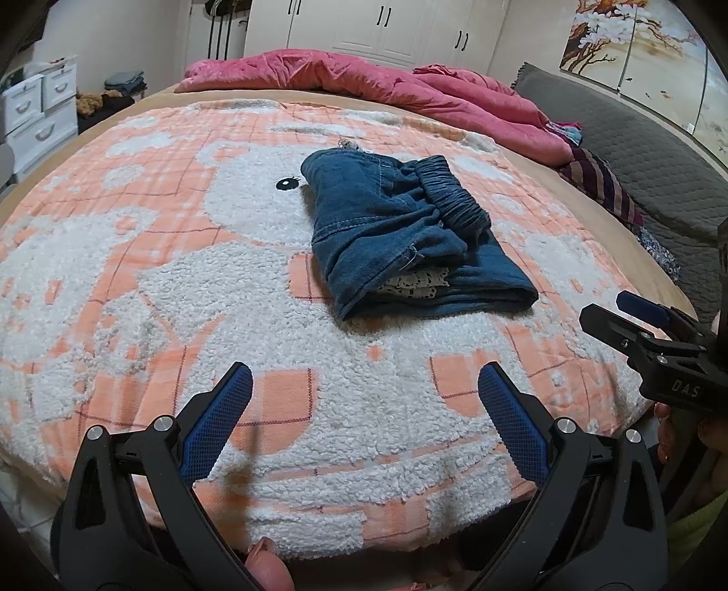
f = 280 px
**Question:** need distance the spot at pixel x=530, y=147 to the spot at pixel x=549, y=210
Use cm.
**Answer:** Best guess: 61 cm.

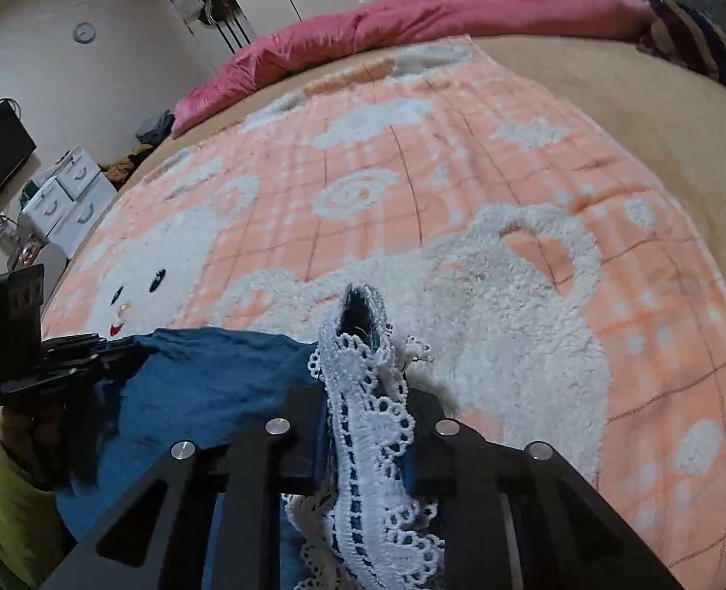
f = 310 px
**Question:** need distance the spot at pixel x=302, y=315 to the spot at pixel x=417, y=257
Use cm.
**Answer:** Best guess: 7 cm.

